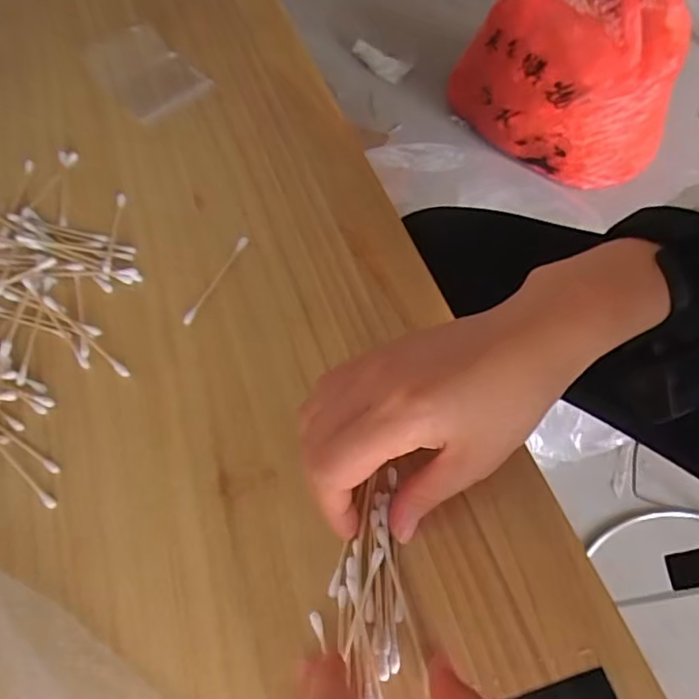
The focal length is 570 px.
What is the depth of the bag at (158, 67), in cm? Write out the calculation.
Opposite edges: (105, 37), (181, 106)
True span ≈ 8.4 cm
Span in pixels = sqrt((181 - 105)^2 + (106 - 37)^2) = 103 px
Depth = focal length * true span / span in pixels = 570 * 8.4 / 103 = 46.5 cm
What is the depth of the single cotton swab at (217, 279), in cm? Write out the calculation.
Opposite edges: (246, 237), (184, 325)
True span ≈ 6.8 cm
Span in pixels = sqrt((246 - 184)^2 + (325 - 237)^2) = 108 px
Depth = focal length * true span / span in pixels = 570 * 6.8 / 108 = 35.9 cm
